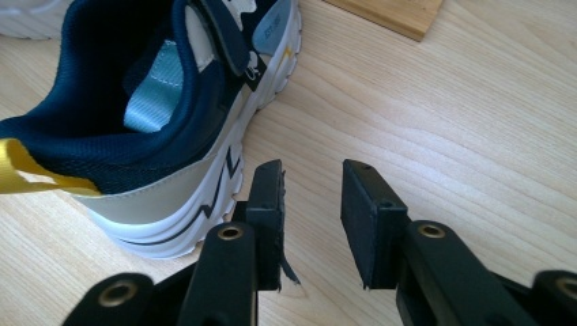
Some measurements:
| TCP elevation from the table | 0.075 m |
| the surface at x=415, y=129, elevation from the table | 0.000 m |
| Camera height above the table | 0.186 m |
